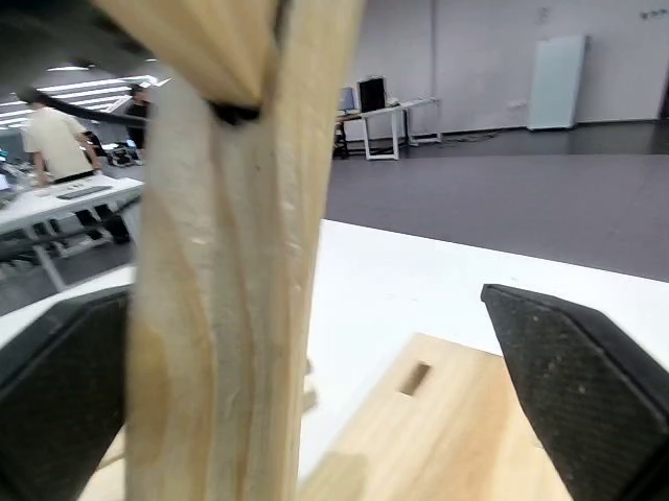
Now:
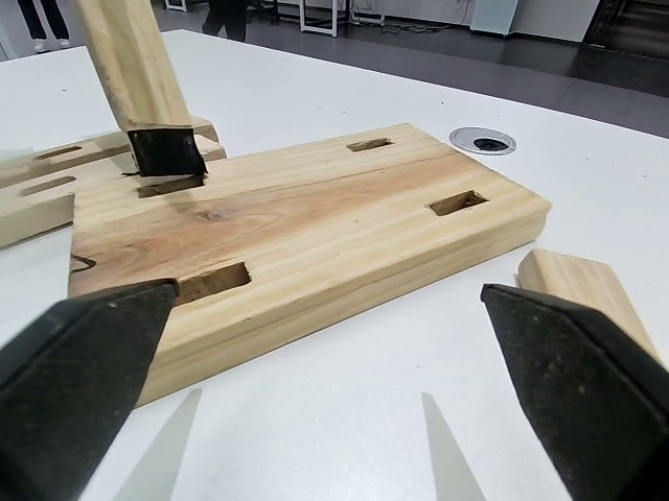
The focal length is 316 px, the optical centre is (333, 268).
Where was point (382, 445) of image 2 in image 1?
out of view
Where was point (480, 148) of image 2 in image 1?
hidden
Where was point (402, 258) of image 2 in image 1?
out of view
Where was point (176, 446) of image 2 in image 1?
out of view
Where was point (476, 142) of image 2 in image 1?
hidden
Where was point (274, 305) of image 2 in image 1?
out of view
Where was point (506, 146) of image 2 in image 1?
hidden
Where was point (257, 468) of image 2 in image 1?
out of view
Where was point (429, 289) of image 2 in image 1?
out of view
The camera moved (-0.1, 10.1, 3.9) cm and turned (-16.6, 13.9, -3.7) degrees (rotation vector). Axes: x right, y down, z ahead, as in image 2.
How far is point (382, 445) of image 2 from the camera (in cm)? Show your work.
Same point in image 1: out of view, so can't triangulate
Estimated depth: about 11.7 cm
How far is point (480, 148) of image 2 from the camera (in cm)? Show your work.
Same point in image 1: hidden, so can't triangulate
Estimated depth: about 28.4 cm
